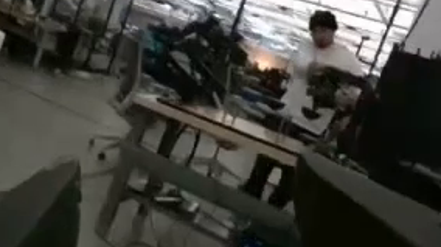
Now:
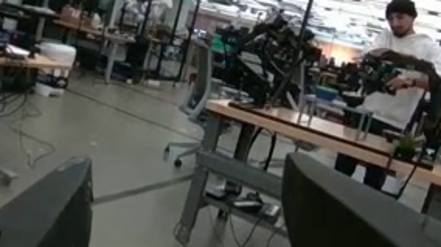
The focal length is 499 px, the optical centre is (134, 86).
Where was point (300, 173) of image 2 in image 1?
on the gripper
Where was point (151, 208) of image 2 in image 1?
hidden
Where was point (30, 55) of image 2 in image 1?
out of view
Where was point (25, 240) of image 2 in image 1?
on the gripper
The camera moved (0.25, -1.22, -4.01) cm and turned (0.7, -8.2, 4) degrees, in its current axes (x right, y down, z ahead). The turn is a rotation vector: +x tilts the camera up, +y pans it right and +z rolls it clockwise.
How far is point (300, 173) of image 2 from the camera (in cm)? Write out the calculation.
Match in image 1: it moves with the camera, so can't triangulate
Depth ≈ 9.6 cm
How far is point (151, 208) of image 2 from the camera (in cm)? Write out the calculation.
Match in image 1: hidden, so can't triangulate
Depth ≈ 319.7 cm
